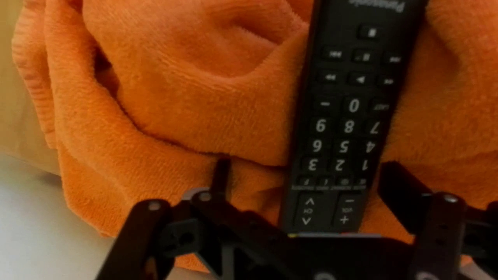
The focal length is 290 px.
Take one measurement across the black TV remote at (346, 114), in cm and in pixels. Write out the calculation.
Actual size ~ 4.6 cm
Edges: (297, 106), (389, 122)
Size in pixels = sqrt((389 - 297)**2 + (122 - 106)**2) = 93 px
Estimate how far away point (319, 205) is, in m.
0.152
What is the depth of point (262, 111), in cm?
12.8
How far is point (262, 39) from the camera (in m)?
0.146
